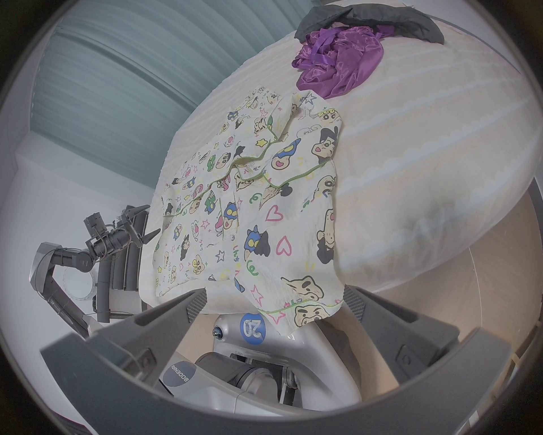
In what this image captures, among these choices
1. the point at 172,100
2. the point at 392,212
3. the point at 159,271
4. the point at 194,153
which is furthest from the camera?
the point at 172,100

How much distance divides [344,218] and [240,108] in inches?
18.48

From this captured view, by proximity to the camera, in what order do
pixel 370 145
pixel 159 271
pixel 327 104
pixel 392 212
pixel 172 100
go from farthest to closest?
pixel 172 100 → pixel 159 271 → pixel 327 104 → pixel 370 145 → pixel 392 212

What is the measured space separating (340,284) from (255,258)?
4.25 inches

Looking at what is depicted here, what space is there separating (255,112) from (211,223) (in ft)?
0.96

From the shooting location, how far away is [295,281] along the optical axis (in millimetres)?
153

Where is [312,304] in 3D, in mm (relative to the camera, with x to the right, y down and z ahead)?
(46, 97, 147)

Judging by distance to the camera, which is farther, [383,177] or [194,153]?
[194,153]

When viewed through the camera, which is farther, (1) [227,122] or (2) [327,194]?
(1) [227,122]

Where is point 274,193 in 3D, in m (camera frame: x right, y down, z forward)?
(0.005, -0.032, 0.195)

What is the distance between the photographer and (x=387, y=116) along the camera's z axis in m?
0.14

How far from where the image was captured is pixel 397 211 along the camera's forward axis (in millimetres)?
119

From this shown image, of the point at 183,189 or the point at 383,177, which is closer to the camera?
the point at 383,177

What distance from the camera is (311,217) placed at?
0.511 ft

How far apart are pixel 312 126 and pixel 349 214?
0.496ft

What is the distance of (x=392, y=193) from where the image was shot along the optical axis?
0.412 feet

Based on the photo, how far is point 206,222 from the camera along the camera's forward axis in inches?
11.60

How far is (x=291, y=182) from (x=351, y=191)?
0.08 m

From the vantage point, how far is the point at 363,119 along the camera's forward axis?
165 millimetres

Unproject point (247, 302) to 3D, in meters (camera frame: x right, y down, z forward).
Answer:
(-0.037, 0.134, 0.212)

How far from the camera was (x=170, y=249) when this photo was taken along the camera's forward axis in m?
0.38

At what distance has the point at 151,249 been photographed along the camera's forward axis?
0.54 m

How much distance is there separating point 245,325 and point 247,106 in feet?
2.10
